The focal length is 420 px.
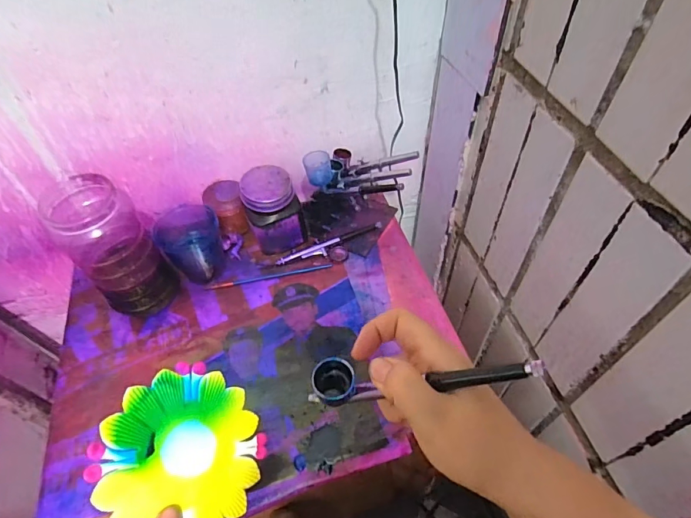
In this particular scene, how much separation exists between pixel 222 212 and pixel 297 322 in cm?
17.9

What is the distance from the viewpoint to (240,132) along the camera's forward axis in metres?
0.535

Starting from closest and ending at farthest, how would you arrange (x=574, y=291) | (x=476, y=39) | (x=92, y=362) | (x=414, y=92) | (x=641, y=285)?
(x=641, y=285), (x=574, y=291), (x=476, y=39), (x=92, y=362), (x=414, y=92)

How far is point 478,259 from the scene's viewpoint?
1.885 feet

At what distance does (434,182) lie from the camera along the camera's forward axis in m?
0.623

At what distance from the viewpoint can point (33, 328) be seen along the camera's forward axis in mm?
697

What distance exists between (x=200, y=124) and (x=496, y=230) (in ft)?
1.253

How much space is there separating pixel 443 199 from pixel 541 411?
0.987 feet

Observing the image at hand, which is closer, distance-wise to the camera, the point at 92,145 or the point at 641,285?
the point at 641,285

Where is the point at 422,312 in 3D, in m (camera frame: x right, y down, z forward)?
(0.092, 0.064, 0.503)

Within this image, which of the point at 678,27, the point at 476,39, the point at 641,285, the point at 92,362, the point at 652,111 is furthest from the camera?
the point at 92,362

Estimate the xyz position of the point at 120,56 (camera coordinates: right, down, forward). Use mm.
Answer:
(-230, -207, 429)

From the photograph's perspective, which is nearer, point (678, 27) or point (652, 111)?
point (678, 27)

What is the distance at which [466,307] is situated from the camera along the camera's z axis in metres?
0.656

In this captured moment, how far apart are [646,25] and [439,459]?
0.292 m

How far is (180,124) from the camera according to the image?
504mm

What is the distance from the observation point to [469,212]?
1.876 ft

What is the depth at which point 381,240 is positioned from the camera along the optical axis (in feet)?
1.879

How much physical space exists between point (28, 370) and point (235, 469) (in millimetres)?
590

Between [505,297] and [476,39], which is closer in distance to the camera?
[476,39]

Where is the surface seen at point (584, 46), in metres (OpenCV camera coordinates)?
(0.179, -0.160, 0.316)

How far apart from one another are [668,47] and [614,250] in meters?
0.145

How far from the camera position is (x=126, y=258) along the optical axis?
0.454 metres
